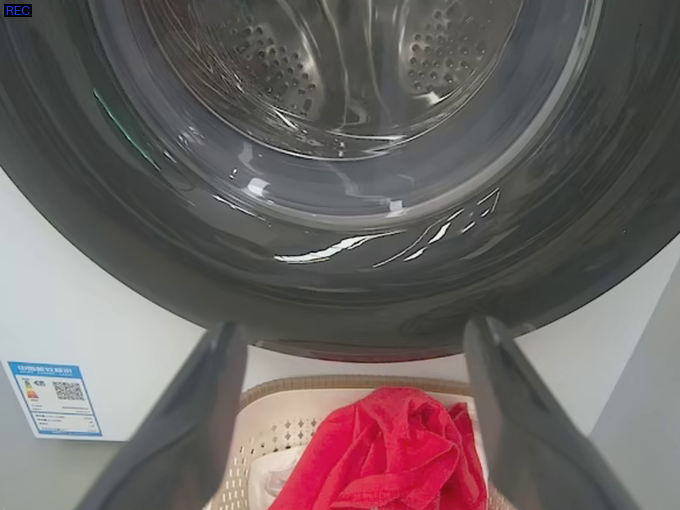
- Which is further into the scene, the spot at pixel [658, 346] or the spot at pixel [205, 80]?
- The spot at pixel [658, 346]
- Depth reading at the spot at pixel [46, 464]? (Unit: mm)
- About 641 mm
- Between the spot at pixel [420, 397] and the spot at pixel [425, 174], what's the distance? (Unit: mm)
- About 187 mm
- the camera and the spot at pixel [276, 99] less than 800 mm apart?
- Yes
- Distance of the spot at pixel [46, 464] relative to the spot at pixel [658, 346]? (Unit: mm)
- About 870 mm
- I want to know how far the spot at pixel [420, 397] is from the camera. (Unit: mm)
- About 477 mm
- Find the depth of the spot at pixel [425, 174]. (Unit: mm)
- About 459 mm
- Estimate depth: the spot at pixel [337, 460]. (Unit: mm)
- About 484 mm
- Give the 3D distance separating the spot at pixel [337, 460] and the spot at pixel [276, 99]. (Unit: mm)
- About 305 mm
